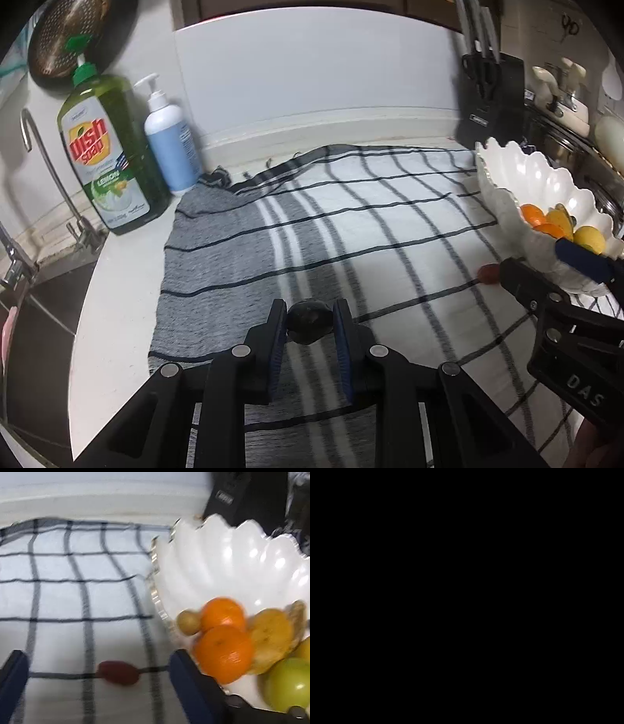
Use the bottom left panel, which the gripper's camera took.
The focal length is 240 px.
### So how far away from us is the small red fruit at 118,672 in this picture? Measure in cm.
about 18.1 cm

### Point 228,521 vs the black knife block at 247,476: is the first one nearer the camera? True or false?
false

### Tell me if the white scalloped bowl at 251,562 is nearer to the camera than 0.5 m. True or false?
true

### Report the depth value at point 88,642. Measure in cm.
about 21.1 cm

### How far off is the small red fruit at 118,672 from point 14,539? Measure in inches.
about 10.6 in

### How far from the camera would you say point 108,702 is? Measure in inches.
about 6.8 in

